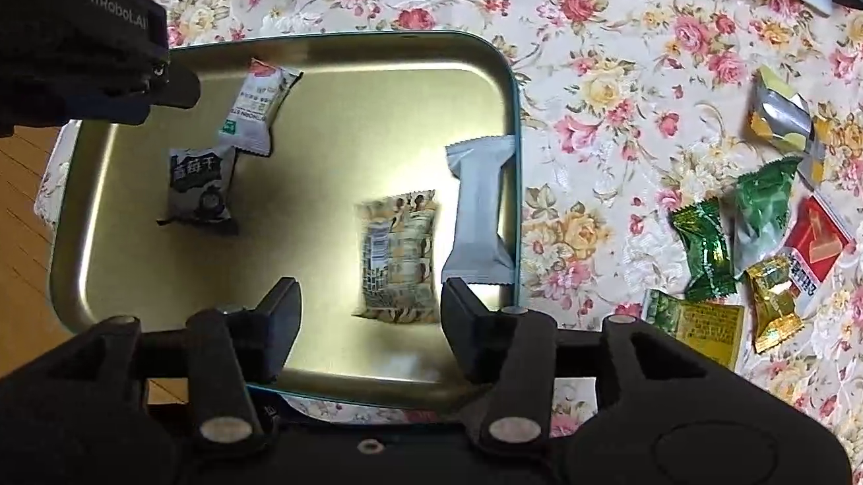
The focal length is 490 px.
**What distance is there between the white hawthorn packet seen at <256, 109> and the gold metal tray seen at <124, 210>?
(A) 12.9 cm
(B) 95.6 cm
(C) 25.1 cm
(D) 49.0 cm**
(A)

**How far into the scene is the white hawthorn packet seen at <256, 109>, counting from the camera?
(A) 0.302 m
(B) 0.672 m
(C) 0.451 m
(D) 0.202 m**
(A)

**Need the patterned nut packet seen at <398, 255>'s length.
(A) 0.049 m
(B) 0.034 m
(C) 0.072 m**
(C)

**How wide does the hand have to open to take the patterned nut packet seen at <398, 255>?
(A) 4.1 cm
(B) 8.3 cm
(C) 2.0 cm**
(A)

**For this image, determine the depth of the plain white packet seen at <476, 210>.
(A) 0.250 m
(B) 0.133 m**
(A)

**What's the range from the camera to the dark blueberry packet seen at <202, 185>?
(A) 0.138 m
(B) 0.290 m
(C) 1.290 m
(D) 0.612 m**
(B)

